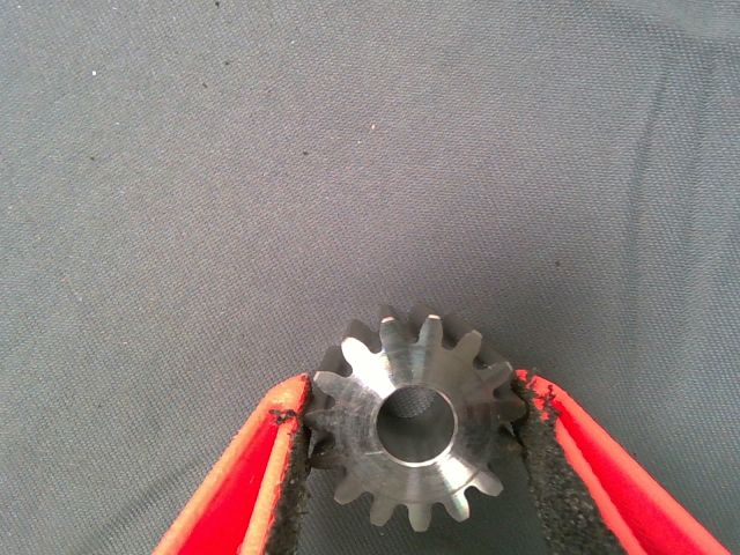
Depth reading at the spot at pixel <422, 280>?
Around 10.9 cm.
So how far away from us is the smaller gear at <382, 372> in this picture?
Around 8.1 cm.
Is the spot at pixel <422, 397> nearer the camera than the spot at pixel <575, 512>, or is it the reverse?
The spot at pixel <575, 512>.
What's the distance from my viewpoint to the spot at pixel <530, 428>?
Around 8.2 cm.
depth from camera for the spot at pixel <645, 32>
Around 10.7 cm.
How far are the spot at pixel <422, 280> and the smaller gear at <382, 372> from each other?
Around 3.4 cm.
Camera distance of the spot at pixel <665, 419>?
Around 11.0 cm.
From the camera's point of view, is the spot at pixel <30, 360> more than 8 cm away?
Yes.
